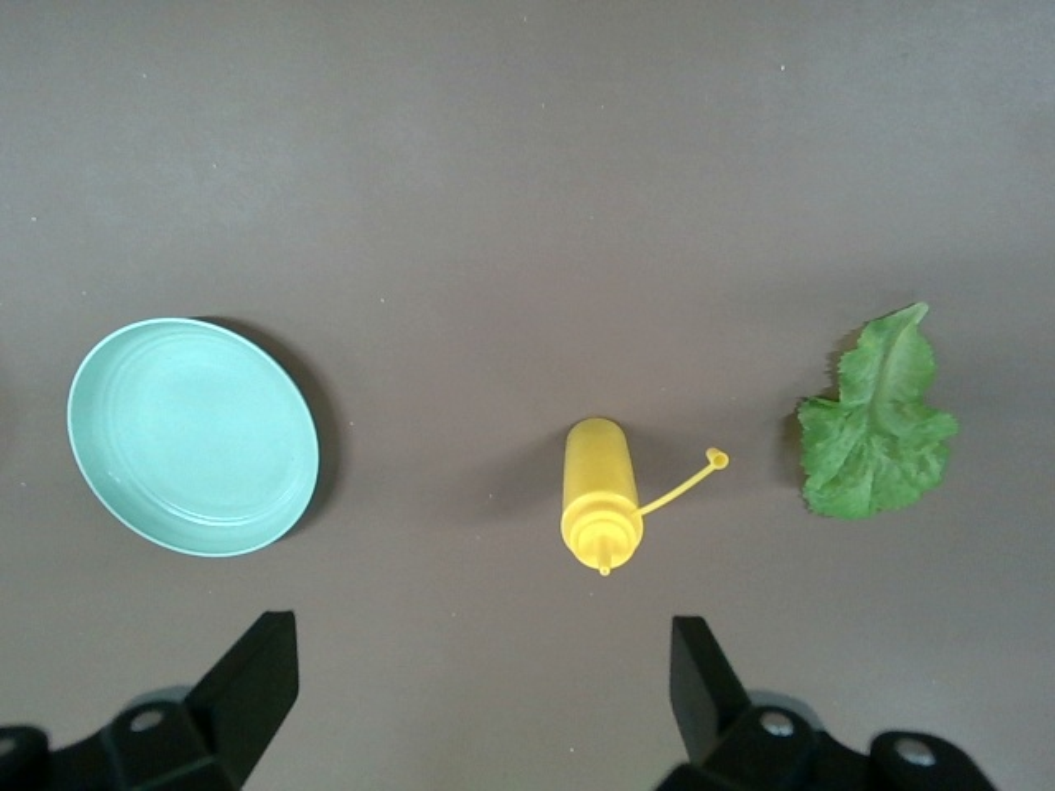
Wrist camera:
the mint green plate at pixel x=192, y=432 breadth (centimeters) = 19.7
